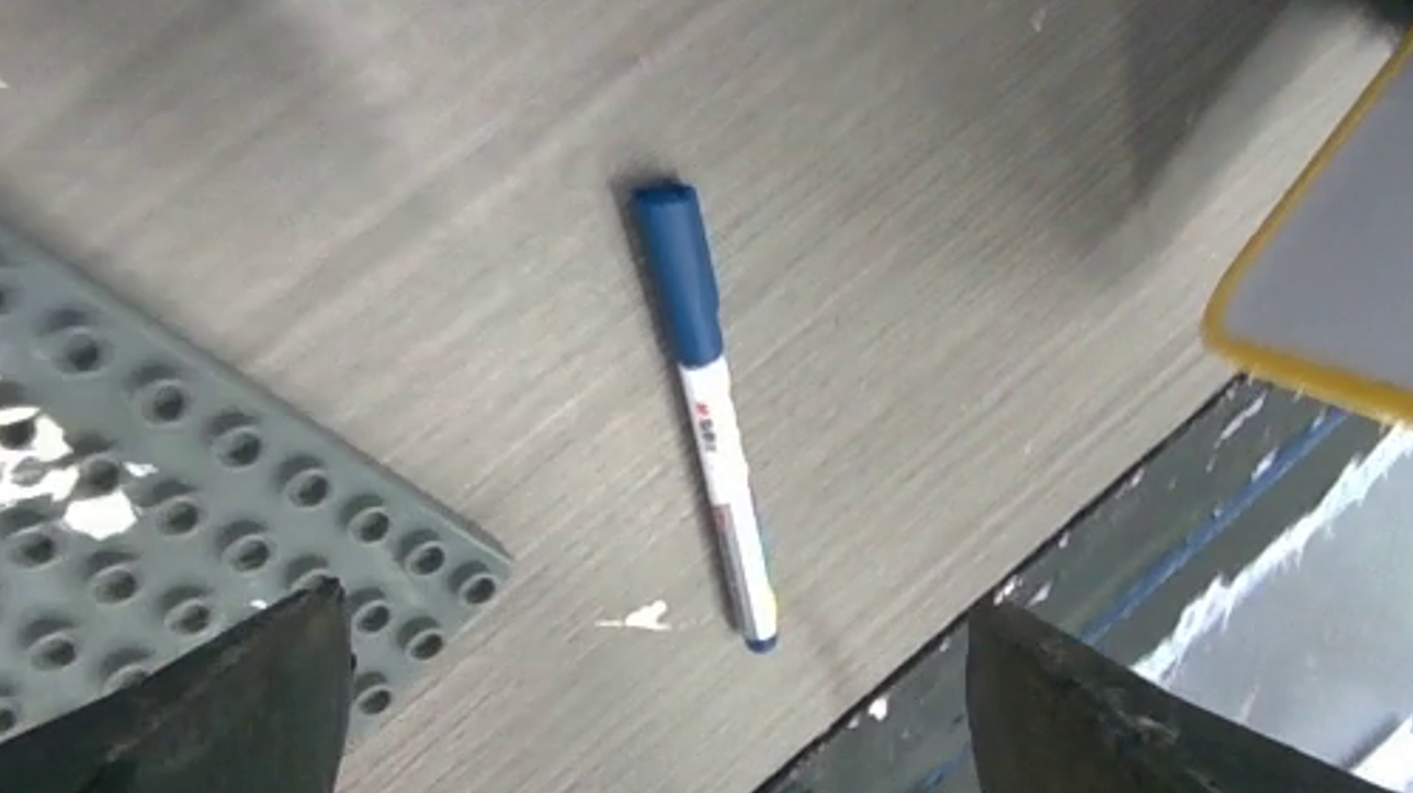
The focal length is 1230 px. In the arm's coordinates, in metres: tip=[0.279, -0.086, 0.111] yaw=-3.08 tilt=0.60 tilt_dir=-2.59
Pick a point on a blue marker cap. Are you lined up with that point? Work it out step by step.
Blue marker cap: at (669, 219)
Where the gripper would land if it went straight down: (367, 295)
Gap right in the picture ≈ 0.058 m
Gap up in the picture ≈ 0.005 m
Picture right, in the arm's axes = (cos(yaw), sin(yaw)) = (cos(-3.08), sin(-3.08)) = (-0.998, -0.062)
Picture up, in the arm's axes = (-sin(yaw), cos(yaw)) = (0.062, -0.998)
Move = gap right × picture right + gap up × picture up = 0.058 × (-0.998, -0.062) + 0.005 × (0.062, -0.998) = (-0.058, -0.009) m
New position = tip + move = (0.279, -0.086) + (-0.058, -0.009) = (0.221, -0.095) m
Length of the move = √((-0.058)² + (-0.009)²) = 0.059 m
Lined up (within 0.02 m)? 0.059 ≥ 0.02, so no
